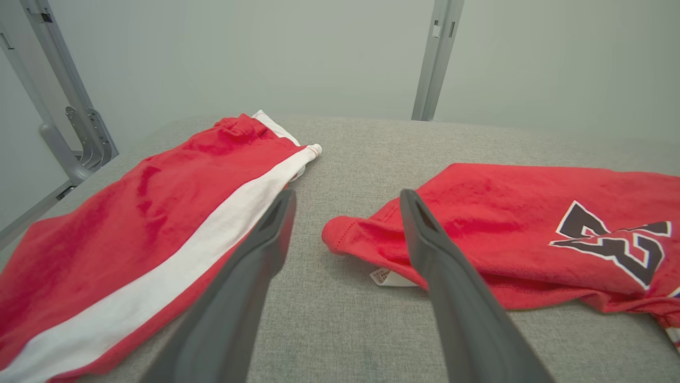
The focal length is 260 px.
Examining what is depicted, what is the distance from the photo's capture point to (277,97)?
75.8cm

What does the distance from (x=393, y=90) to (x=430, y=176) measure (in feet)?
1.674

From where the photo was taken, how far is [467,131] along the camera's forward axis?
0.425 m

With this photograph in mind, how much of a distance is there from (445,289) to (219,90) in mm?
832

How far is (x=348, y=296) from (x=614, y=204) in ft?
0.909

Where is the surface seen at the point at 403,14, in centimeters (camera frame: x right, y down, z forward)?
(15.4, -41.3, 63.1)

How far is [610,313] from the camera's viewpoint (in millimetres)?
183

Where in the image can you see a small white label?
(385, 276)

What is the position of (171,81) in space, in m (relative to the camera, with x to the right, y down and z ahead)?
(-0.485, -0.293, 0.734)

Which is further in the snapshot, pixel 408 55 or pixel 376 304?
pixel 408 55

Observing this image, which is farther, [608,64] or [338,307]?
[608,64]

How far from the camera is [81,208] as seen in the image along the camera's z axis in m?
0.192

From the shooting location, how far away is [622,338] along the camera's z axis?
17.0 centimetres

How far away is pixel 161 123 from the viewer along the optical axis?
809mm

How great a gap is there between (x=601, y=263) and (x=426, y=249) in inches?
7.38

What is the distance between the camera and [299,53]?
0.687 metres

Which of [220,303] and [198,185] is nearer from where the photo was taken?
[220,303]

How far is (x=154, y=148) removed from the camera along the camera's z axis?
0.359 meters
